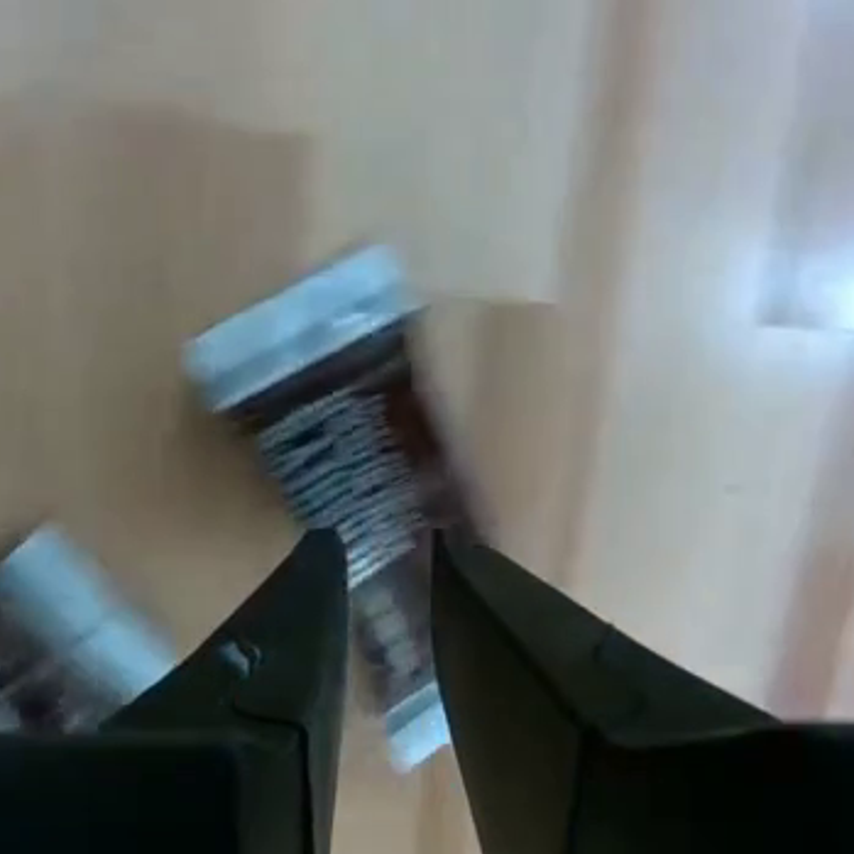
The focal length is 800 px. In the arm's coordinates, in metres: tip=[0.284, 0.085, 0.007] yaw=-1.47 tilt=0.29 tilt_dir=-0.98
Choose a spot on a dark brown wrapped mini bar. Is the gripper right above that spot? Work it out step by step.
Dark brown wrapped mini bar: at (338, 478)
Where the gripper would land: (374, 533)
Gap right in the picture ≈ -0.005 m
Gap up in the picture ≈ 0.010 m
Picture right, in the arm's axes = (cos(yaw), sin(yaw)) = (cos(-1.47), sin(-1.47)) = (0.101, -0.995)
Picture up, in the arm's axes = (-sin(yaw), cos(yaw)) = (0.995, 0.101)
Move = gap right × picture right + gap up × picture up = -0.005 × (0.101, -0.995) + 0.010 × (0.995, 0.101) = (0.009, 0.006) m
Target = tip + move = (0.284, 0.085) + (0.009, 0.006) = (0.293, 0.091) m
Distance to move = √(0.009² + 0.006²) = 0.011 m
Lined up (within 0.02 m)? 0.011 < 0.02, so yes
